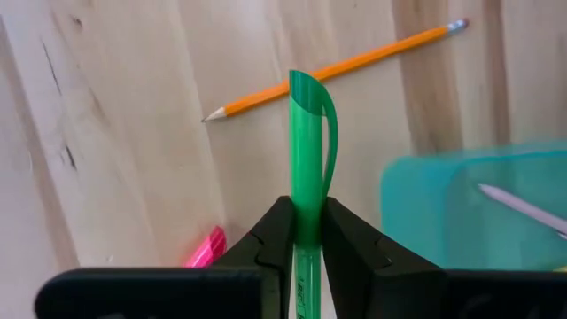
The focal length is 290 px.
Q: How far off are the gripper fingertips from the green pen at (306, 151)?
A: Distance is 29 mm.
